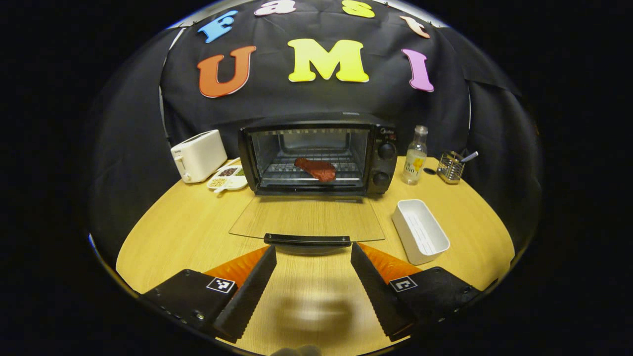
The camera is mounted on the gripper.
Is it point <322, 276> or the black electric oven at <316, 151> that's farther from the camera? black electric oven at <316, 151>
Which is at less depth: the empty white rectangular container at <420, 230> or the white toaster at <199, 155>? empty white rectangular container
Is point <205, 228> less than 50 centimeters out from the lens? yes
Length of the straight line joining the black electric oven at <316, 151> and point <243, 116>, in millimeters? 366
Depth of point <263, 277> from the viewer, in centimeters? 10.0
